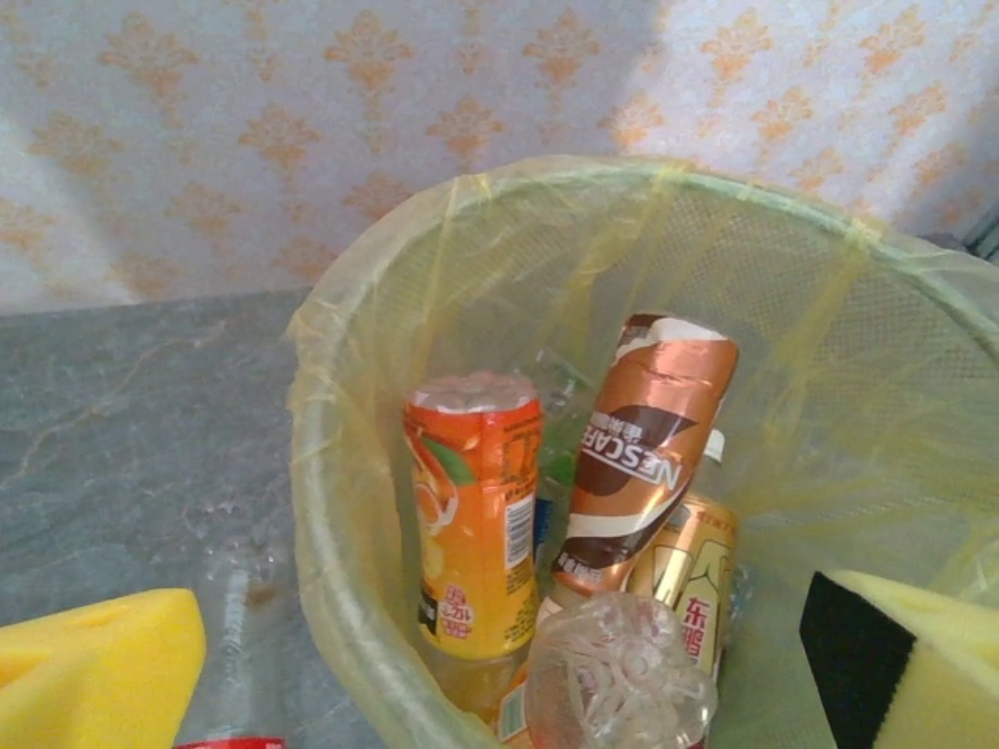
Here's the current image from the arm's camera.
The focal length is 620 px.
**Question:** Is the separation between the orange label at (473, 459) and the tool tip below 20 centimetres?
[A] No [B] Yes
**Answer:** B

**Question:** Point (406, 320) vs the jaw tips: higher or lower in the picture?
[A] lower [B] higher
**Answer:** B

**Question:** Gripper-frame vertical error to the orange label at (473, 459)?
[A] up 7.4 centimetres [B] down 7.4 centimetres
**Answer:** B

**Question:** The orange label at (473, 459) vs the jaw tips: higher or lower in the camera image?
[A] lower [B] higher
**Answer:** B

